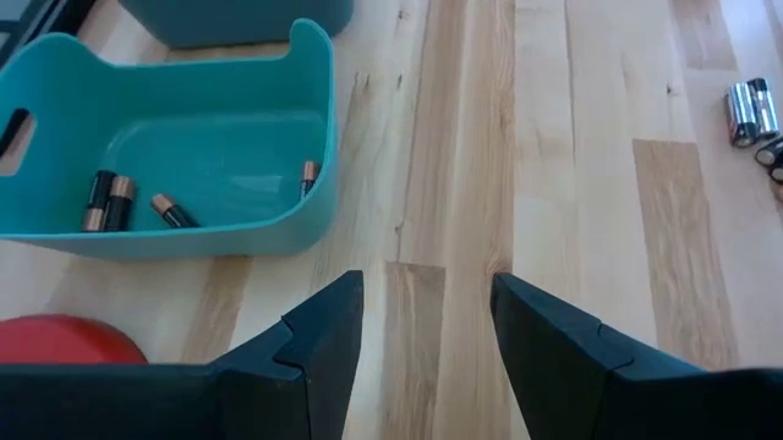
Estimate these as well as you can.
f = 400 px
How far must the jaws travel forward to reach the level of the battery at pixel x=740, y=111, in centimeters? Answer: Around 20.1 centimeters to go.
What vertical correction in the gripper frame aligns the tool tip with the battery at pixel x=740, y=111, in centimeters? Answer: The TCP, moving up or down in the end effector's frame to center on the battery at pixel x=740, y=111, needs to go 3.5 centimeters up.
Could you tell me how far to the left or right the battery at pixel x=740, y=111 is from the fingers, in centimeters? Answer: 24.1 centimeters right, roughly.
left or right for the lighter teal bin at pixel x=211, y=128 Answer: It's left for the lighter teal bin at pixel x=211, y=128.
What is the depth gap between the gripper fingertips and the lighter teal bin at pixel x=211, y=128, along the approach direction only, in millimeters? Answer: Approx. 220 millimeters.
